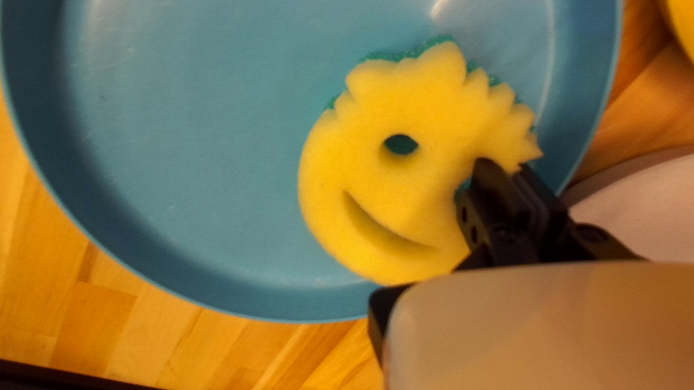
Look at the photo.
Operator: Which one is farther, camera-wise: the blue plate seen at column 187, row 152 or the smiling sponge seen at column 405, row 198? Reply in plain English.
Robot: The blue plate is the more distant one.
Operator: Which one is farther, camera-wise: the point at column 652, row 26 or the point at column 368, row 116? Reply in plain English.
Robot: The point at column 652, row 26 is the more distant one.
Operator: Which one is farther, camera-wise: the point at column 247, row 70 or the point at column 315, row 328? Reply in plain English.
Robot: The point at column 315, row 328 is the more distant one.
Operator: Which one is farther, camera-wise: the point at column 212, row 48 or the point at column 359, row 82? Reply in plain English.
Robot: The point at column 212, row 48 is the more distant one.
Operator: how far away is the point at column 569, row 34 from the camera in this shot
Reply in plain English.
Robot: Maybe 17.2 cm.
Operator: Kindly provide the distance between the smiling sponge seen at column 405, row 198 and the blue plate seen at column 187, row 152. Reply in plain English.
Robot: The distance is about 10.8 cm.
Operator: The point at column 368, row 116 from the point at column 652, row 26, distance? Reply in plain English.
Robot: Estimated: 15.4 cm.
